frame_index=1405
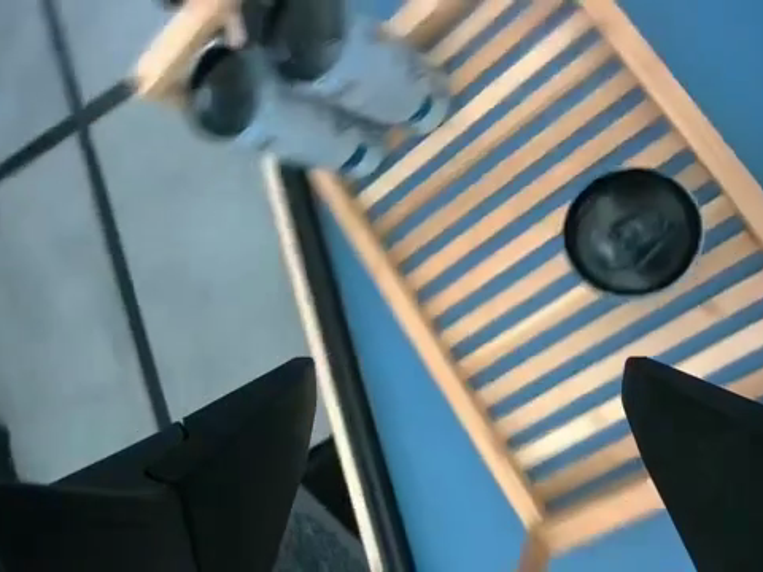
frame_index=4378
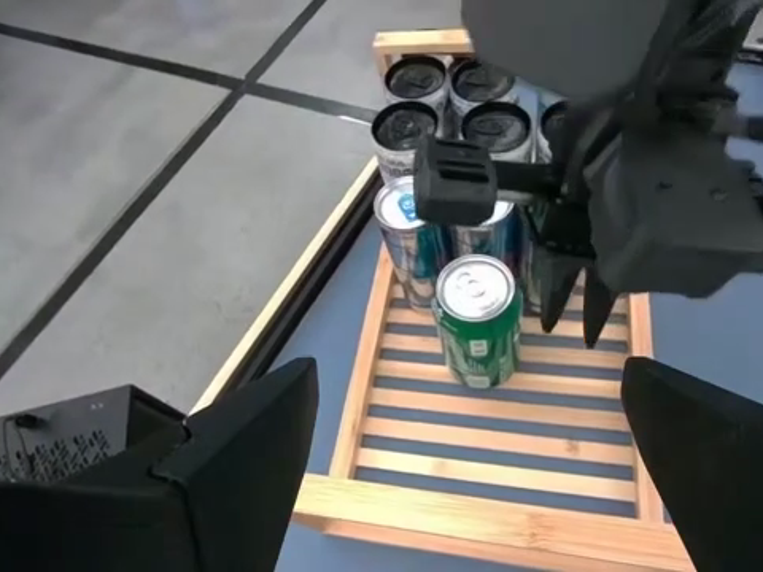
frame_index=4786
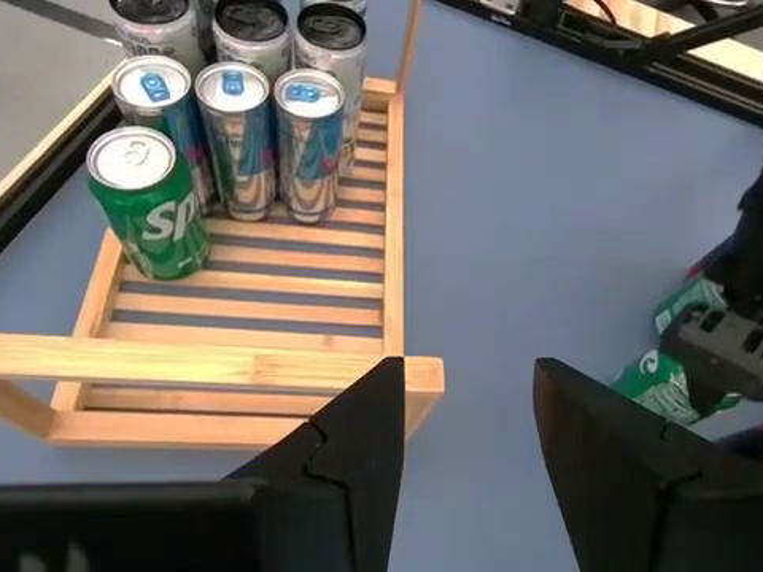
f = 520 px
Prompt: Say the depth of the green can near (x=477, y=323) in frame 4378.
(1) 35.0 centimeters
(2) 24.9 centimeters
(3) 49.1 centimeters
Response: (1) 35.0 centimeters

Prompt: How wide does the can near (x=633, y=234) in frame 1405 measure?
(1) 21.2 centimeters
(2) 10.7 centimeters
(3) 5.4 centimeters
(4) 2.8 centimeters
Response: (3) 5.4 centimeters

